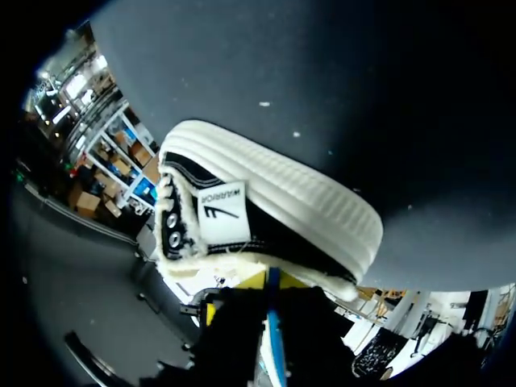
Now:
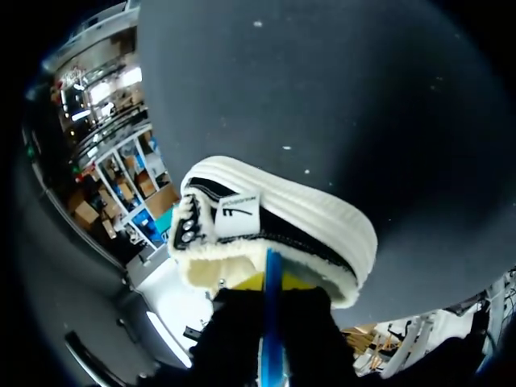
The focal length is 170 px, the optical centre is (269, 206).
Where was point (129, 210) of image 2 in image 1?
[129, 184]
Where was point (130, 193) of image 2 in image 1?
[126, 167]
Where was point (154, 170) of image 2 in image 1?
[146, 138]
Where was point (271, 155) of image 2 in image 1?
[247, 115]
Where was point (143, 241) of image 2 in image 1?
[148, 209]
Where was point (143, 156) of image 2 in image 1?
[133, 127]
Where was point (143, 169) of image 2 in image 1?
[135, 140]
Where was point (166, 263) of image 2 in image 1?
hidden
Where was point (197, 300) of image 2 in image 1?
hidden
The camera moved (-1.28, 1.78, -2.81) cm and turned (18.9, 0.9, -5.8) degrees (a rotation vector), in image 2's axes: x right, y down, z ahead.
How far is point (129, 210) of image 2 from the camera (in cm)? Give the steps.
In image 1: (129, 184)
Lens distortion: too large to triangulate
Depth ≈ 227.8 cm
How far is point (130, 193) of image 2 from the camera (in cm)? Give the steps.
In image 1: (126, 167)
Lens distortion: too large to triangulate
Depth ≈ 205.2 cm
